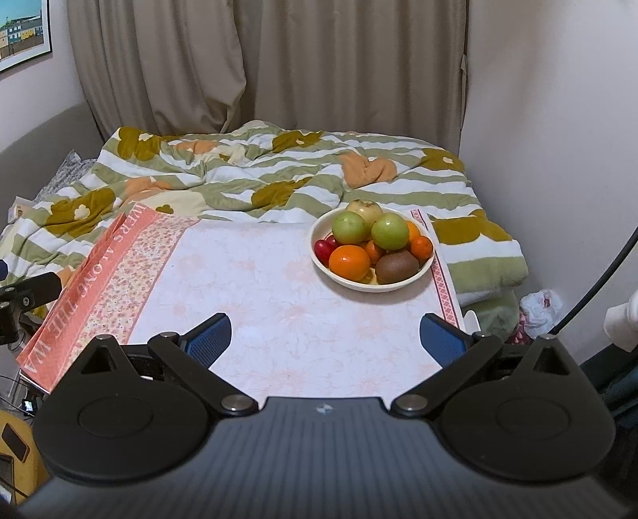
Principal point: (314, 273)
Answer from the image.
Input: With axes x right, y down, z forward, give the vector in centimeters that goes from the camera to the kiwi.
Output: [10.1, 3.0, 41.0]
